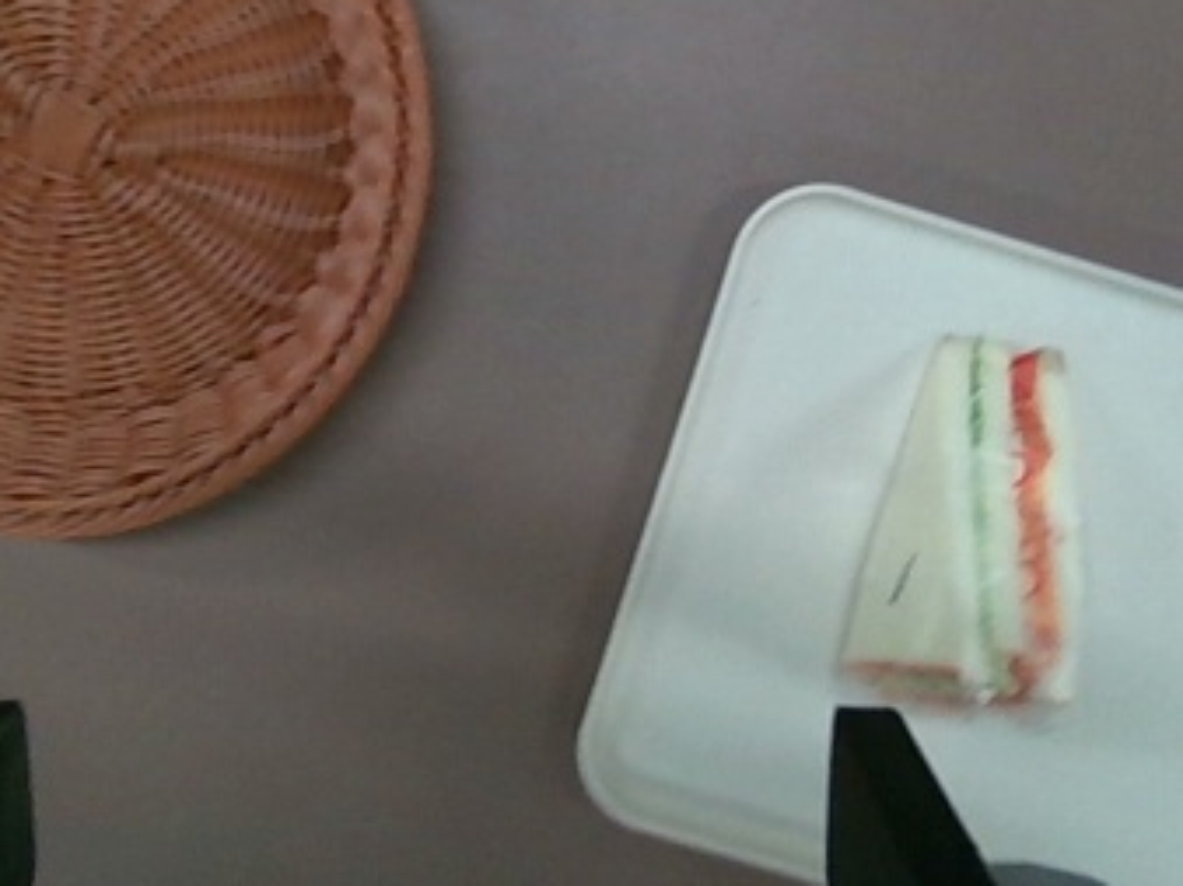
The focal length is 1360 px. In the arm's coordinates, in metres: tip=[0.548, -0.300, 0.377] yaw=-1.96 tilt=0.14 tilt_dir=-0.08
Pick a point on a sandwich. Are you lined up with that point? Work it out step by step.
Sandwich: pixel (974, 527)
Spot straight below the gripper: (549, 392)
Gap right in the picture ~ 0.163 m
Gap up in the picture ~ -0.052 m
Picture right, in the arm's axes = (cos(yaw), sin(yaw)) = (cos(-1.96), sin(-1.96)) = (-0.379, -0.925)
Picture up, in the arm's axes = (-sin(yaw), cos(yaw)) = (0.925, -0.379)
Move = gap right * picture right + gap up * picture up = 0.163 * (-0.379, -0.925) + (-0.052) * (0.925, -0.379) = (-0.110, -0.131) m
Goal = tip + move = (0.548, -0.300) + (-0.110, -0.131) = (0.438, -0.431) m
Length of the move = sqrt((-0.110)**2 + (-0.131)**2) = 0.171 m
Lined up (within 0.02 m)? 0.171 >= 0.02, so no
